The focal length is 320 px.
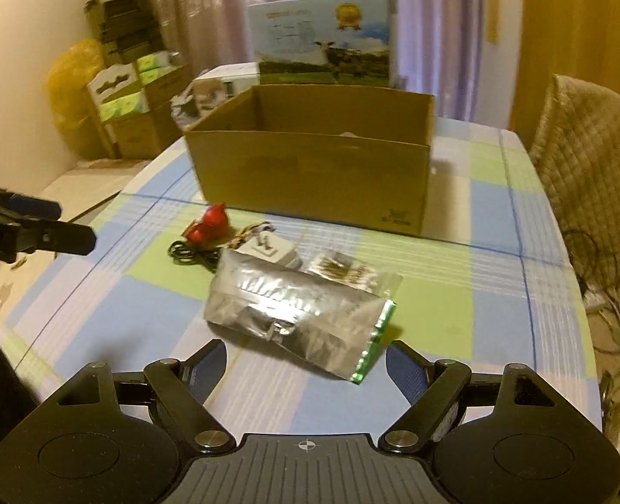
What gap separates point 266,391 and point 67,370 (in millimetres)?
252

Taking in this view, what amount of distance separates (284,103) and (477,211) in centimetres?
38.7

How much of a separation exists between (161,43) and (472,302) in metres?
2.288

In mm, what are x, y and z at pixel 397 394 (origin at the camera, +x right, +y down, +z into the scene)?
(78, 126, 262)

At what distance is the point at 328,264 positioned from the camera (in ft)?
1.171

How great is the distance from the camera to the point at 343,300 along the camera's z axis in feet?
0.955

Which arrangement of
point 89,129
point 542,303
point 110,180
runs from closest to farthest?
point 542,303
point 110,180
point 89,129

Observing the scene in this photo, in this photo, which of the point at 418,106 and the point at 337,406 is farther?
the point at 418,106

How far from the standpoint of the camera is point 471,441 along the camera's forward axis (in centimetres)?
5.1

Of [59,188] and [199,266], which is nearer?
[199,266]

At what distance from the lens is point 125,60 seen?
1461 mm

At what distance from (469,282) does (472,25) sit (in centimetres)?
136.0

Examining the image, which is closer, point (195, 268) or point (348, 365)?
point (348, 365)

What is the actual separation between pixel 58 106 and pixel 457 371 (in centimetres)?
192.0

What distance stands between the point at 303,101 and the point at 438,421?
57.8 centimetres

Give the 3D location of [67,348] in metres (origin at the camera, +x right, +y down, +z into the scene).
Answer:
(-0.307, 0.117, 0.312)

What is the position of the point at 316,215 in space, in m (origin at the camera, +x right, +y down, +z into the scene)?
(0.009, -0.050, 0.447)

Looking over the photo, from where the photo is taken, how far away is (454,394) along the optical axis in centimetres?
7.1

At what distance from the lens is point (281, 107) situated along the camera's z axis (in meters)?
0.569

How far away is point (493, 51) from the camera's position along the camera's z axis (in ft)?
2.668

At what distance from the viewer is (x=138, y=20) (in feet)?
4.744

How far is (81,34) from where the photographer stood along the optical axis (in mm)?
1147

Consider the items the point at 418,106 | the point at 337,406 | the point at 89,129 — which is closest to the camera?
the point at 337,406
